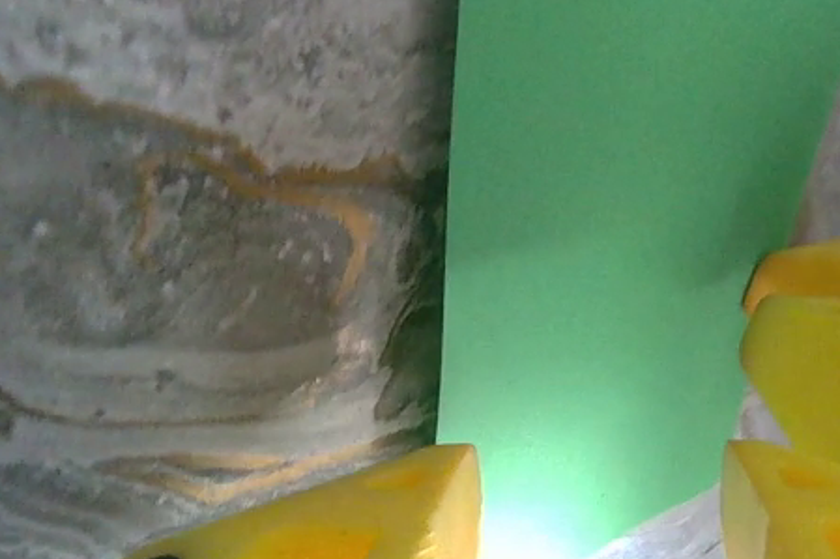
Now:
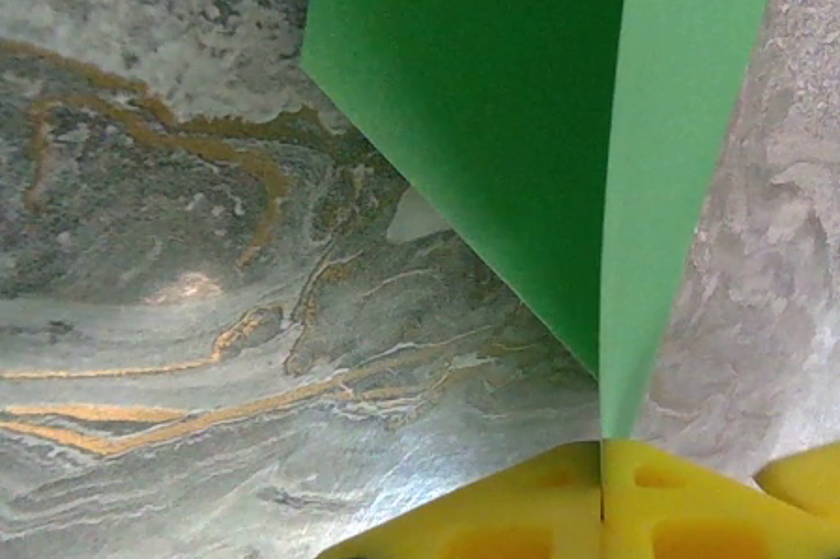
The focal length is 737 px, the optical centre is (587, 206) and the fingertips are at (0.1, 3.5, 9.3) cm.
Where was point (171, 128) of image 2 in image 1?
[262, 178]
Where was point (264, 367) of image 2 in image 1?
[355, 412]
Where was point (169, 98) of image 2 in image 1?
[260, 149]
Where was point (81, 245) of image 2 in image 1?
[183, 295]
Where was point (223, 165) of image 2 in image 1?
[310, 212]
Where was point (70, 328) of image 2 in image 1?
[174, 376]
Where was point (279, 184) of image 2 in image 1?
[364, 229]
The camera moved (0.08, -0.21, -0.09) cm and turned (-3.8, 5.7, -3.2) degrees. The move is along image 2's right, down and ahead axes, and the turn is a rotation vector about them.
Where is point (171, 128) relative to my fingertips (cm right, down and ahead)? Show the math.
Same point in image 1: (262, 178)
Lens distortion: small
Corrected for the turn = (262, 178) rotated by (3.8, -5.7, 3.2) degrees = (172, 105)
Shift in y = 105 - 128 = -23 px
Pixels from centre = 105 - 206 = -101 px
Depth = (focal length * move down - pixels from centre * move ahead) / shift = (737 * (-0.21) - (-101) * (-0.09)) / (-23) = (-154.77 - 9.09) / (-23) = -163.86 / (-23) = 7.1 cm
Right of the camera = (x - centre x) * depth / focal length = (171 - 587) * 7.1 / 737 = -4.0 cm
Down from the camera = (y - centre y) * depth / focal length = (128 - 206) * 7.1 / 737 = -0.8 cm
Offset = (right, down, depth) - fingertips = (-4.0, -0.8, 7.1) - (0.1, 3.5, 9.3) = (-4.1, -4.3, -2.2) cm
If I closed now, would that point be between the fingertips? no
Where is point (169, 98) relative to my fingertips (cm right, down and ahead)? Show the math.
Same point in image 1: (260, 149)
Lens distortion: small
Corrected for the turn = (260, 149) rotated by (3.8, -5.7, 3.2) degrees = (170, 74)
Shift in y = 74 - 98 = -24 px
Pixels from centre = 74 - 206 = -132 px
Depth = (focal length * move down - pixels from centre * move ahead) / shift = (737 * (-0.21) - (-132) * (-0.09)) / (-24) = (-154.77 - 11.88) / (-24) = -166.65 / (-24) = 6.9 cm
Right of the camera = (x - centre x) * depth / focal length = (169 - 587) * 6.9 / 737 = -3.9 cm
Down from the camera = (y - centre y) * depth / focal length = (98 - 206) * 6.9 / 737 = -1.0 cm
Offset = (right, down, depth) - fingertips = (-3.9, -1.0, 6.9) - (0.1, 3.5, 9.3) = (-4.0, -4.5, -2.4) cm
If I closed now, would that point be between the fingertips? no
